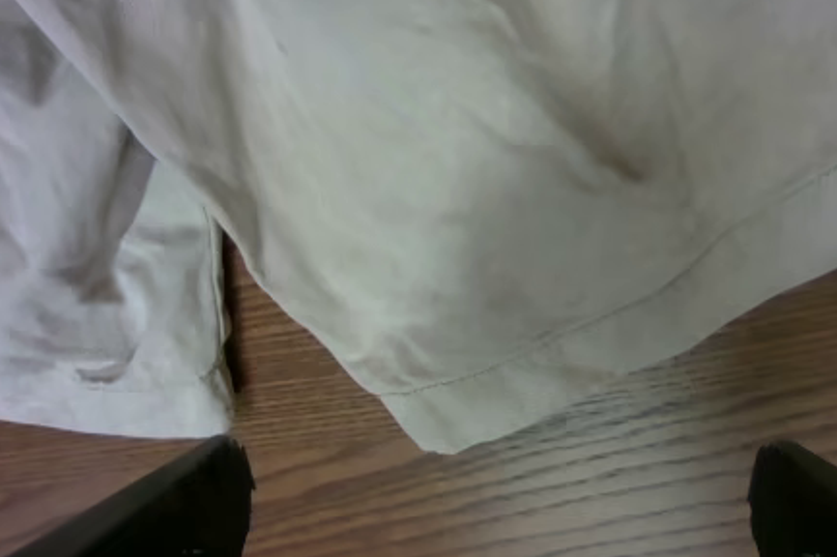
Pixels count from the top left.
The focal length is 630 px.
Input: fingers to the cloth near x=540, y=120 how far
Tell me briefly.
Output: The straight-line distance between the gripper tips and the cloth near x=540, y=120 is 13.2 centimeters.
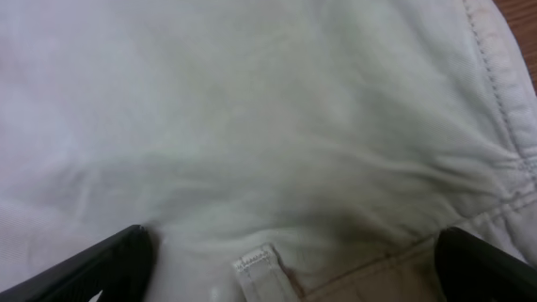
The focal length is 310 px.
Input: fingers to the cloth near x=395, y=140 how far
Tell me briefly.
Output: The straight-line distance between the gripper tips and the cloth near x=395, y=140 is 4.8 centimeters.
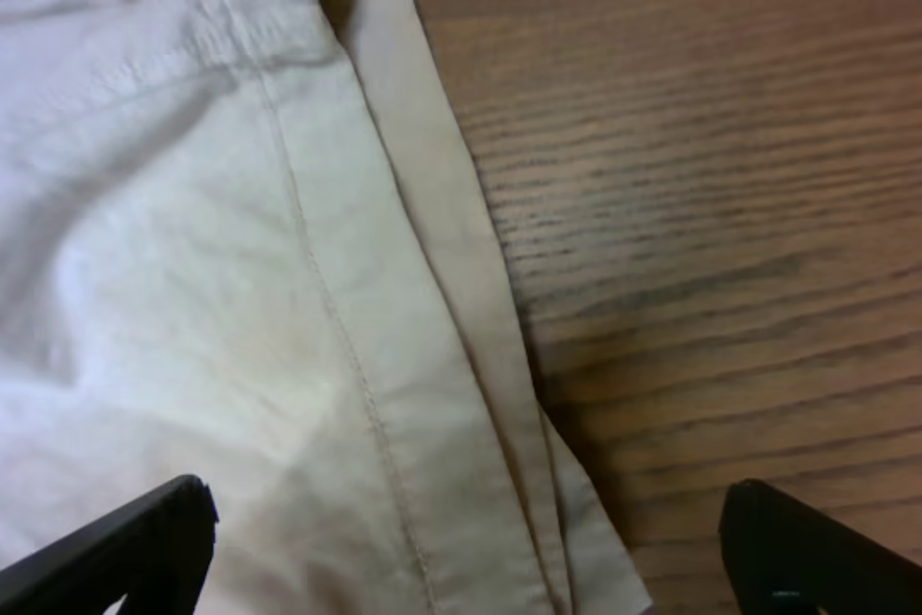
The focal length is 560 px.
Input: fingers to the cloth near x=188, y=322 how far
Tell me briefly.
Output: The straight-line distance between the gripper tips and the cloth near x=188, y=322 is 13.0 centimeters.
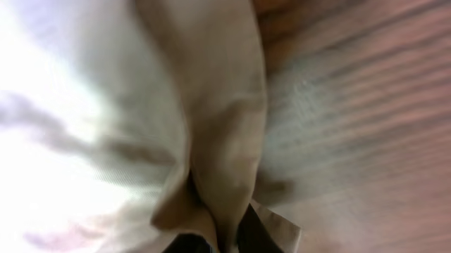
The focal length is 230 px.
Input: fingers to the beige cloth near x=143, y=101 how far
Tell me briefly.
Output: The straight-line distance between the gripper tips and the beige cloth near x=143, y=101 is 5.4 centimeters.
